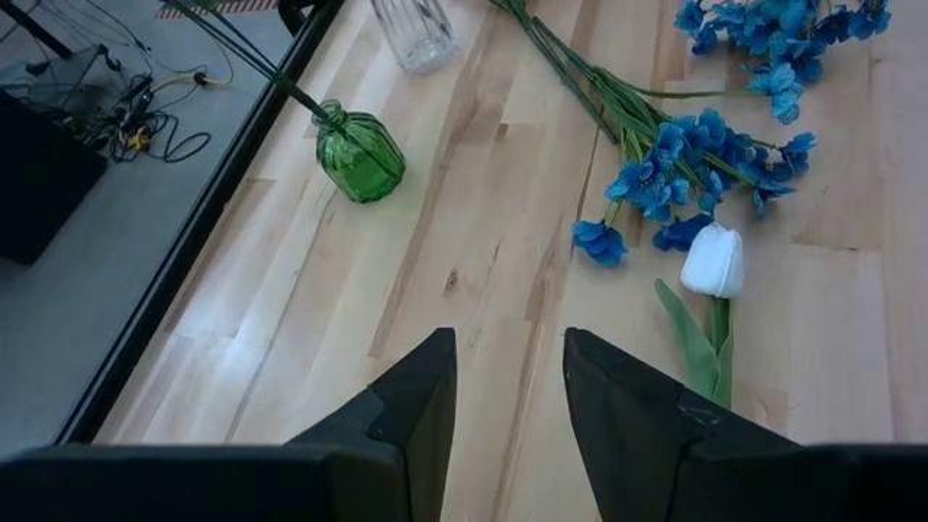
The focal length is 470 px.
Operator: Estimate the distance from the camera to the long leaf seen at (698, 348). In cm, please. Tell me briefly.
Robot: Maybe 26.0 centimeters.
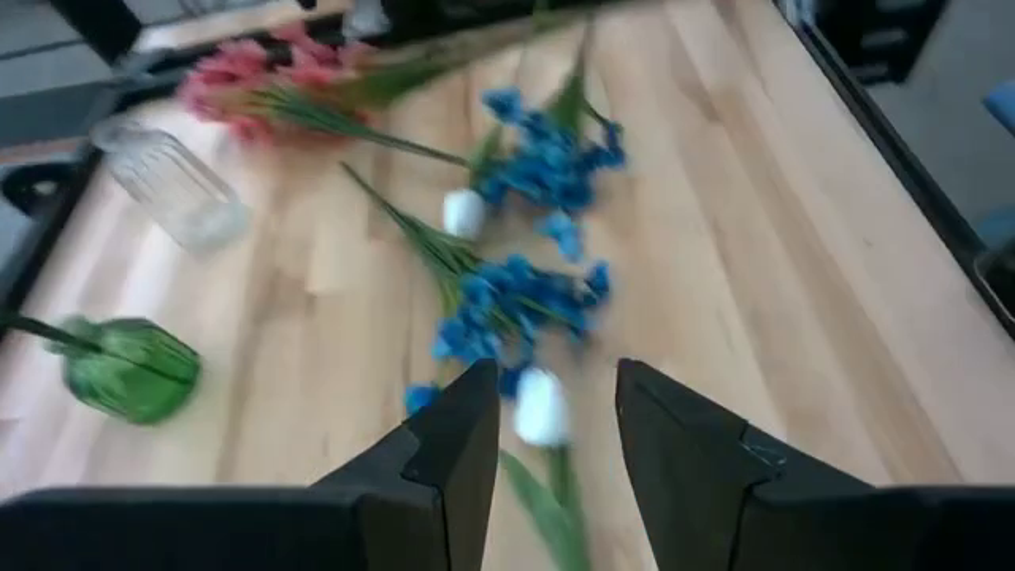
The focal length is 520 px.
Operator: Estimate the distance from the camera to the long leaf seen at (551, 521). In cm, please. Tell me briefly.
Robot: Maybe 27.1 centimeters.
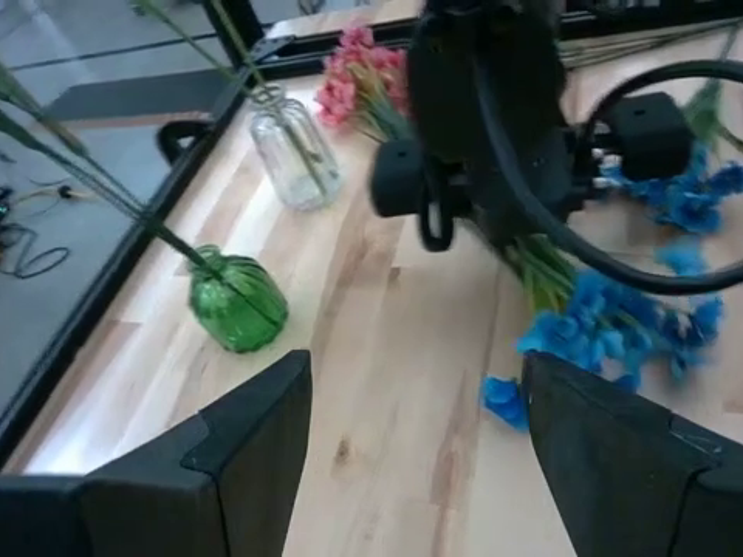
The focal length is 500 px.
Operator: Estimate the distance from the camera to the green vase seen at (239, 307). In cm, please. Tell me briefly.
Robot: Maybe 36.9 centimeters.
